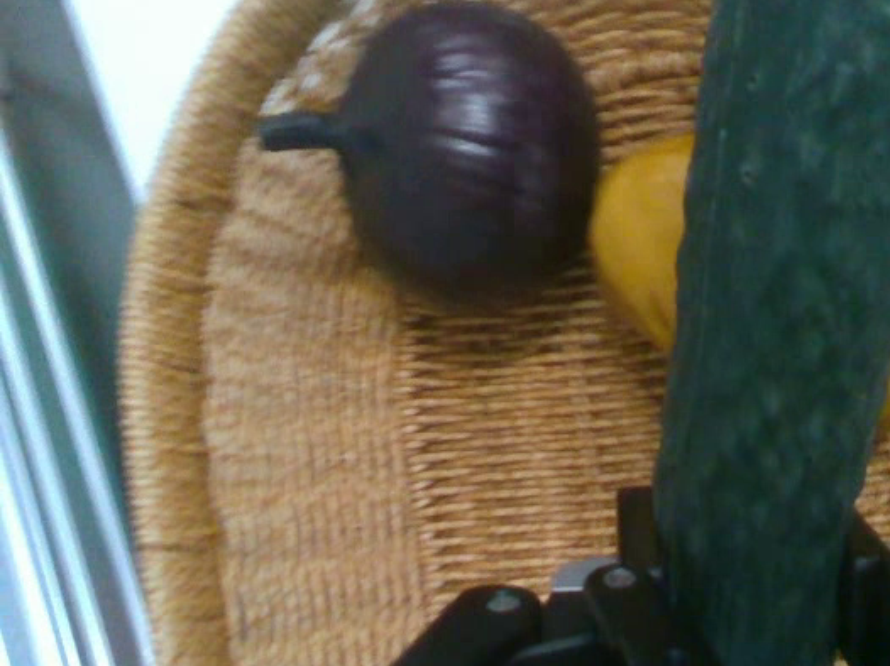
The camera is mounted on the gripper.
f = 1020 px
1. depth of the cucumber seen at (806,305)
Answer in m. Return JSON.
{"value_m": 0.128}
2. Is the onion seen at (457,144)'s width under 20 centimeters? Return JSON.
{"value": true}
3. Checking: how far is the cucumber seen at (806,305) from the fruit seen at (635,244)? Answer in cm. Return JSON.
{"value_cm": 11.6}
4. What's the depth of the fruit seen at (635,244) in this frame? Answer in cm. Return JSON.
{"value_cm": 24.2}
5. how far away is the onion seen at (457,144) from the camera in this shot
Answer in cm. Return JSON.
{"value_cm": 24.9}
